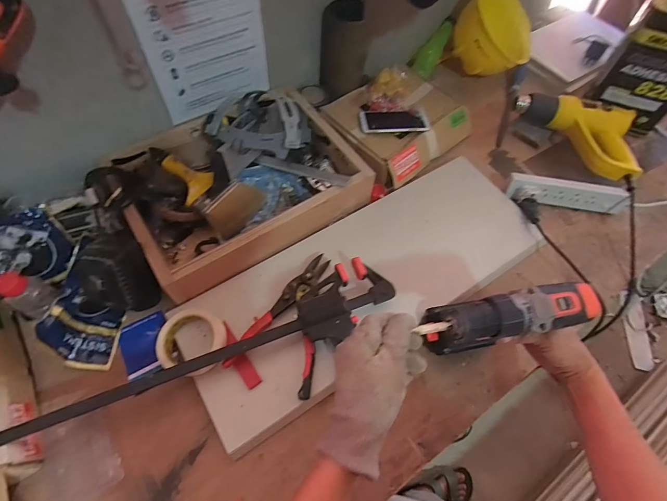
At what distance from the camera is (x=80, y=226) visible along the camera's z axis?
0.568 m

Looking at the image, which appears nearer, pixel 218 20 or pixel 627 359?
pixel 218 20

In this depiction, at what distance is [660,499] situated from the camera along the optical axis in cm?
35.4

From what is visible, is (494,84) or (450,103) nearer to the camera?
(450,103)

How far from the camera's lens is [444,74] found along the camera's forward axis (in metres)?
0.942

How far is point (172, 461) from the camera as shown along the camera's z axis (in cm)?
51.3

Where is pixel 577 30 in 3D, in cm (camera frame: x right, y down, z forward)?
(65.5, -58.9, 96.5)

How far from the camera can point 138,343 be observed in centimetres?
58.7

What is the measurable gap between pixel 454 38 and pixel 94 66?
0.806 metres

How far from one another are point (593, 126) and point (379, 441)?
79.7 cm

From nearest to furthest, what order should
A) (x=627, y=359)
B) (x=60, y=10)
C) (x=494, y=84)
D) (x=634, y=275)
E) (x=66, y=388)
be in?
(x=60, y=10), (x=66, y=388), (x=634, y=275), (x=494, y=84), (x=627, y=359)

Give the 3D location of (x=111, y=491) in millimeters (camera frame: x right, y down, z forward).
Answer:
(-299, 325, 484)

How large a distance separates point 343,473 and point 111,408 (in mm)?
405

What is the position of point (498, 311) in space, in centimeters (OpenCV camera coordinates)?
(18.0, 6.7, 39.2)

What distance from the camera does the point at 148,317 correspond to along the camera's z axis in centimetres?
61.4

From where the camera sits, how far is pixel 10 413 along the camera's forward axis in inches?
19.09

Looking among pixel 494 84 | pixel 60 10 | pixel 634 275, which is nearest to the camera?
pixel 60 10

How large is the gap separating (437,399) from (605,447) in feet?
0.714

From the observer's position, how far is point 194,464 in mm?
512

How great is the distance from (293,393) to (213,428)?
0.422 ft

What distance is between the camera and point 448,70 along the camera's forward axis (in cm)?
96.4

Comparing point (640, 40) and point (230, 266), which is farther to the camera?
point (640, 40)

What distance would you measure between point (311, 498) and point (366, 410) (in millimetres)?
85
